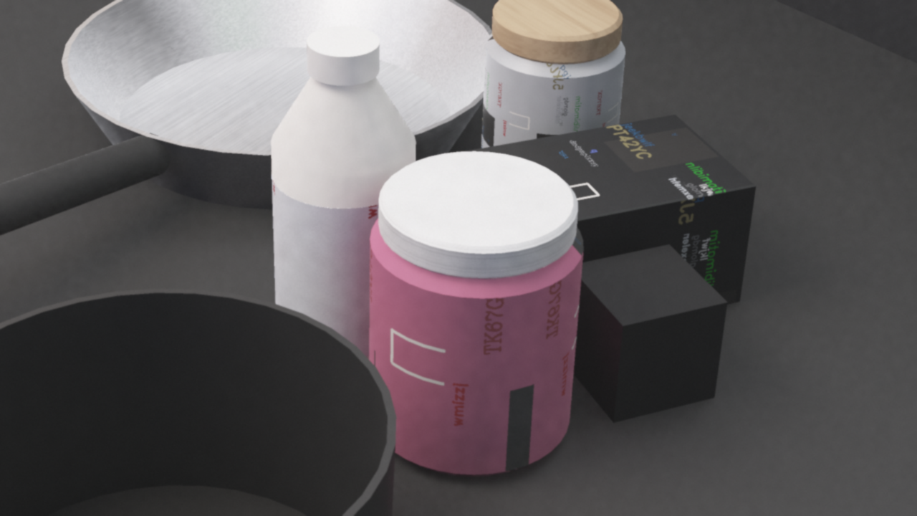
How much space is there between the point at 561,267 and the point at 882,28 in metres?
0.49

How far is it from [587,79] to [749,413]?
0.19m

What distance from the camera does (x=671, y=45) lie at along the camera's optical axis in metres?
1.08

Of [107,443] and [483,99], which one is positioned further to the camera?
[483,99]

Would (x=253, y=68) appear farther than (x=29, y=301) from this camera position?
Yes

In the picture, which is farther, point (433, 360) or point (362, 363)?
point (433, 360)

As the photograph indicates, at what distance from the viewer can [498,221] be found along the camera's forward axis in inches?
26.46

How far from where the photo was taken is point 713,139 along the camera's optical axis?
977mm

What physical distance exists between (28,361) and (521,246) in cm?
18.9

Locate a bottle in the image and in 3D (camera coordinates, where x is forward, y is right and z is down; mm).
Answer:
(334,180), at (712, -51, -32)

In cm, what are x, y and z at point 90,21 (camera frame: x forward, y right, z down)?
(97.8, -20.8, -13.4)

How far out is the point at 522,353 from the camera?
0.68 metres

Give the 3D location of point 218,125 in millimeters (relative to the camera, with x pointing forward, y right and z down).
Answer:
(964, -133, -74)

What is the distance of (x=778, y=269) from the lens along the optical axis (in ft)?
2.83

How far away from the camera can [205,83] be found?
1008mm

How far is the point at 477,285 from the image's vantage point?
2.177 feet

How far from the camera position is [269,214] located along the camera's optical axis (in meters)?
0.89

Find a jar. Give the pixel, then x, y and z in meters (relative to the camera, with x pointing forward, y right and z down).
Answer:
[476,309], at (0.665, 0.007, 0.020)

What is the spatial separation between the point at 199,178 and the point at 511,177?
0.23 m
